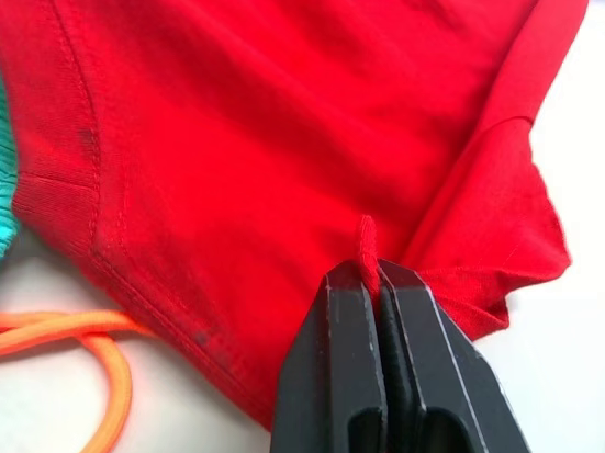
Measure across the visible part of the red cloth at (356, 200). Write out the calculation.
True size ≈ 15.5 cm
Opposite edges: (15, 200), (547, 200)
Size in the image = 547 - 15 = 532 px
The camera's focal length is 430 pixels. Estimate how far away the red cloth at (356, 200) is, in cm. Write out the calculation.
Depth = focal length · true size / size in the image = 430 · 15.5 / 532 = 12.5 cm
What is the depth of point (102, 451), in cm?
9.8
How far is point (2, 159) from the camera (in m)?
0.106
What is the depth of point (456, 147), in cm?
16.5
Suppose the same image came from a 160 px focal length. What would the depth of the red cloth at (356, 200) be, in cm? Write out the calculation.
Depth = focal length · true size / size in the image = 160 · 15.5 / 532 = 4.7 cm
